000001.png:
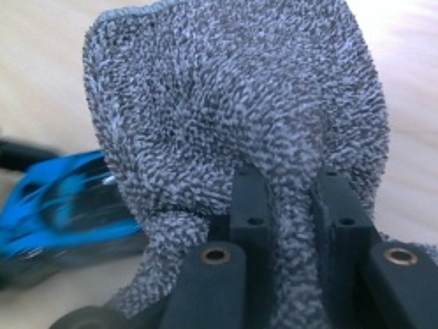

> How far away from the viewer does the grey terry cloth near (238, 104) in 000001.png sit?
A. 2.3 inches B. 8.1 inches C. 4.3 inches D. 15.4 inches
C. 4.3 inches
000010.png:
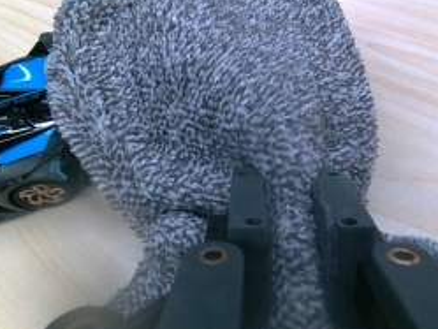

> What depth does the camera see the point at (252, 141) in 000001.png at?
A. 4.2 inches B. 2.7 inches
A. 4.2 inches
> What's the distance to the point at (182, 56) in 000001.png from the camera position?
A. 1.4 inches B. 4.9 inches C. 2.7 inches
B. 4.9 inches
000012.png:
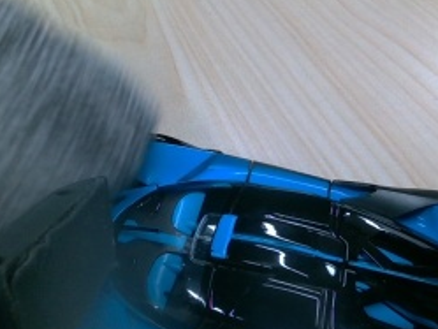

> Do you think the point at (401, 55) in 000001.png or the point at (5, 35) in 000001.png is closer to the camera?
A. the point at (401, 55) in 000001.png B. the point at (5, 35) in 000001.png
A. the point at (401, 55) in 000001.png
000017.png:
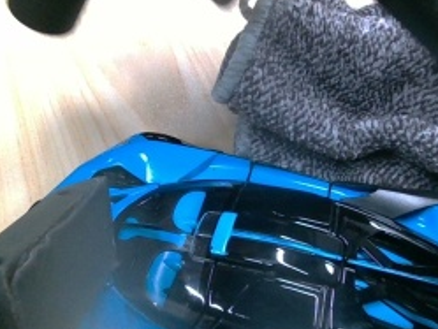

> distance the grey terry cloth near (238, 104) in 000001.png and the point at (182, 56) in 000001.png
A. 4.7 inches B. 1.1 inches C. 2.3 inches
B. 1.1 inches
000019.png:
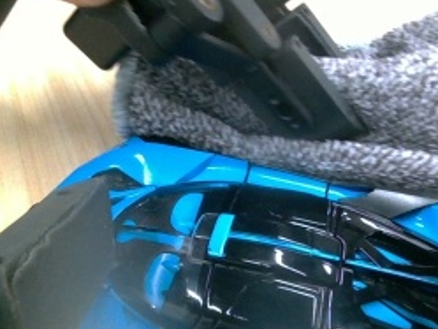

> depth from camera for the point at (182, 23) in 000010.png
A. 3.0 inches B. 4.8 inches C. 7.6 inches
B. 4.8 inches
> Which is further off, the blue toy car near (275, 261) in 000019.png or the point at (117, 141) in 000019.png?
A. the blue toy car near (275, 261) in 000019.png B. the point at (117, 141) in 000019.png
B. the point at (117, 141) in 000019.png
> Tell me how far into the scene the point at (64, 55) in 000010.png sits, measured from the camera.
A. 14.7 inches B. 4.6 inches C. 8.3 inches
B. 4.6 inches
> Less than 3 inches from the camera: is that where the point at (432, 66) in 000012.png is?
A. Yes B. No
B. No
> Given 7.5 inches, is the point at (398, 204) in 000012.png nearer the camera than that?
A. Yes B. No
A. Yes
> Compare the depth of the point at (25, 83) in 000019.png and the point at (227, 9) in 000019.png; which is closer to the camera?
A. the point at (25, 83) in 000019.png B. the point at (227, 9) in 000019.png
B. the point at (227, 9) in 000019.png
